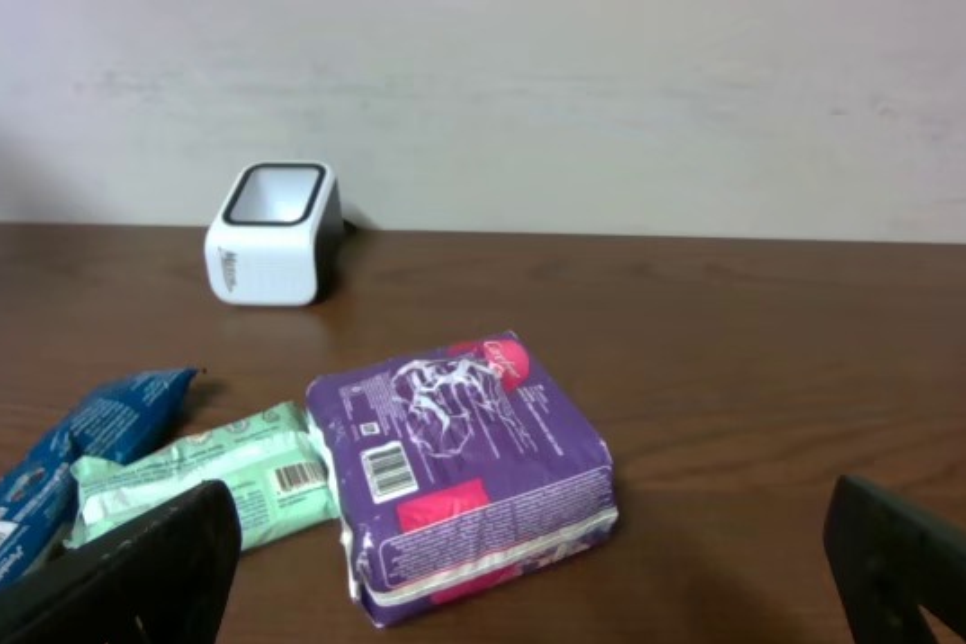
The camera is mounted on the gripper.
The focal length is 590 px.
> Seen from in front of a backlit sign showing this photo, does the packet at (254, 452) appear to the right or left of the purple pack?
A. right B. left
B.
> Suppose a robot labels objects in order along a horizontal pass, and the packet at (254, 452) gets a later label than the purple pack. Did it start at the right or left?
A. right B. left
A.
